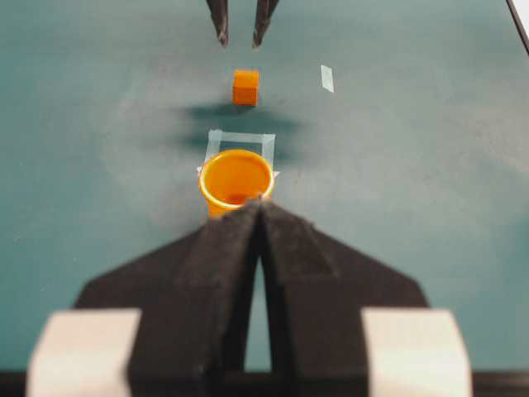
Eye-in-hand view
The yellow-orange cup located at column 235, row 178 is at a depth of 45.8cm.
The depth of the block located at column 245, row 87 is 56.5cm.
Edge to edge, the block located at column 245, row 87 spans 2.8cm.
